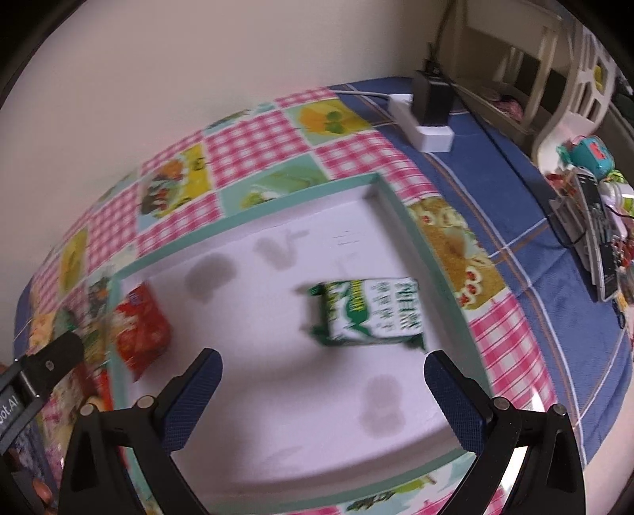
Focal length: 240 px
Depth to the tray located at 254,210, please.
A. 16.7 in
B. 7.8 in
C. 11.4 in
B. 7.8 in

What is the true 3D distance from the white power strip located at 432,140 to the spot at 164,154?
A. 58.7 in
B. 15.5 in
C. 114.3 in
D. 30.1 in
B. 15.5 in

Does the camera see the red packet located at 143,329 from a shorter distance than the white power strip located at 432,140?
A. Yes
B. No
A. Yes

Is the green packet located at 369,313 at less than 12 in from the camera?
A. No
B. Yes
B. Yes

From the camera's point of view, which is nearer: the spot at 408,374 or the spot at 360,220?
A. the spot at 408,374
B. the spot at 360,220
A. the spot at 408,374

